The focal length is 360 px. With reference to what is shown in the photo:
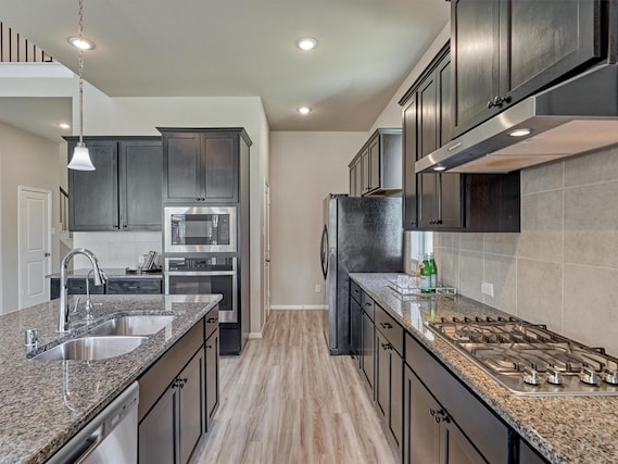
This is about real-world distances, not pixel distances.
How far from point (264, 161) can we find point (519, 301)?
3.83 meters

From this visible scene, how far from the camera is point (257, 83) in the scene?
4.08 metres

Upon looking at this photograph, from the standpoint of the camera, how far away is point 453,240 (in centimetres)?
276

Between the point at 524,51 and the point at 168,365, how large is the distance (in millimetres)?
1855

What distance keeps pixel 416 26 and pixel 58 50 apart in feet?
10.8

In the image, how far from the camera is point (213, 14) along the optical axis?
2.76 m

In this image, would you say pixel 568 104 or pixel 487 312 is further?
pixel 487 312

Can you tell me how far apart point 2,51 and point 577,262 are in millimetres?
7055

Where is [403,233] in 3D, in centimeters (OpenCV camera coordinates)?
(104, 1, 395)

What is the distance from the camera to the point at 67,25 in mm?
2925

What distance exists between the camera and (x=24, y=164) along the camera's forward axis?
5990mm

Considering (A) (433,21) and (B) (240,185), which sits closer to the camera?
(A) (433,21)

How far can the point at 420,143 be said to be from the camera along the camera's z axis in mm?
2436

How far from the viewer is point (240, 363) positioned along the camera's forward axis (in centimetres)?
374

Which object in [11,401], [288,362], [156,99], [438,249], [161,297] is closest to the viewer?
[11,401]

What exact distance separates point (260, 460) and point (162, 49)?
11.3ft

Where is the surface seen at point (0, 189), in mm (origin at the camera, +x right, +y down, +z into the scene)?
(-4812, -661, 5522)

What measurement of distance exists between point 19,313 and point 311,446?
1939mm

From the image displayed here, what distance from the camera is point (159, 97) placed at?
452 centimetres

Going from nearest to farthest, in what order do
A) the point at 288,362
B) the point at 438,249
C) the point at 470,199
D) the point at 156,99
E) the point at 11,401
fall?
1. the point at 11,401
2. the point at 470,199
3. the point at 438,249
4. the point at 288,362
5. the point at 156,99

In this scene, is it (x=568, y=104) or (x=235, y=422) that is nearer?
(x=568, y=104)

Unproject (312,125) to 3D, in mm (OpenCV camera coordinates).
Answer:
(50, -1705, 5723)

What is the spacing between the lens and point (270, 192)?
6.06 metres
